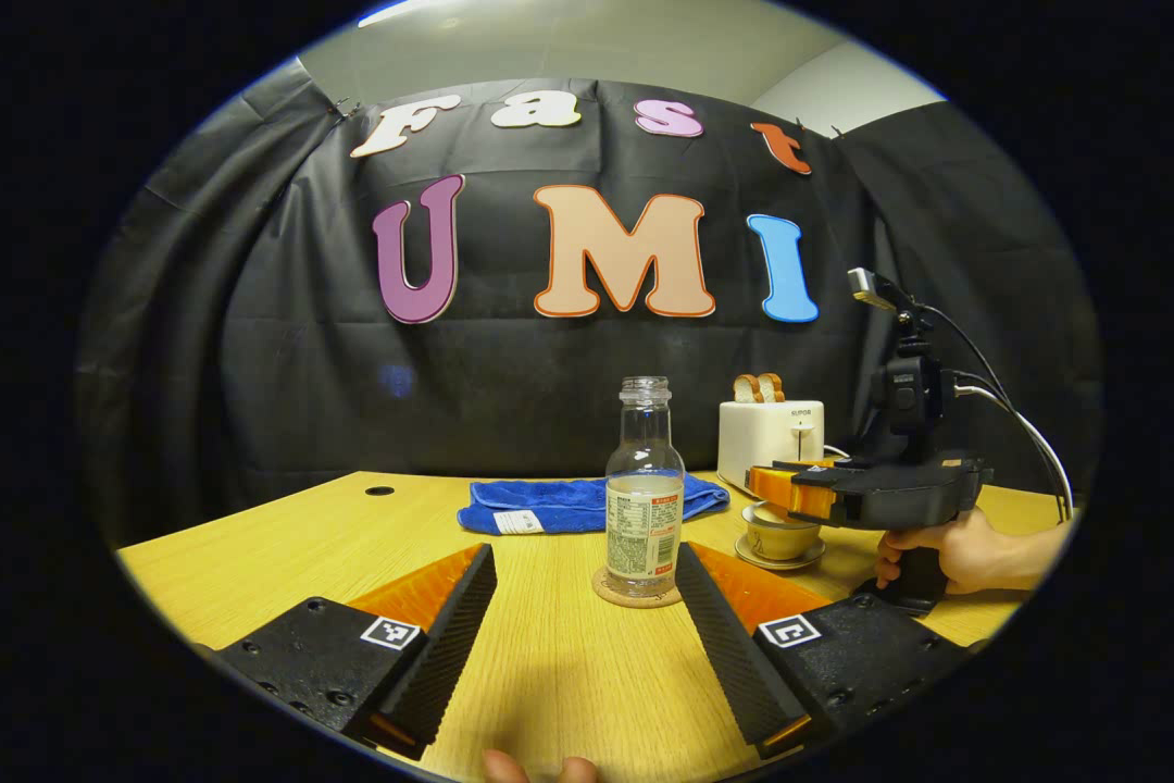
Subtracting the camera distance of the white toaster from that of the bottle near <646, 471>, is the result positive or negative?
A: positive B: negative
B: negative
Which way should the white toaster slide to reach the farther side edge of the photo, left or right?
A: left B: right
A: left
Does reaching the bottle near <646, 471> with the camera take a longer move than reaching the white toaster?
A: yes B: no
B: no
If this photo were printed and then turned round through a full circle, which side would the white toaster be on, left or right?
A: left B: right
B: right
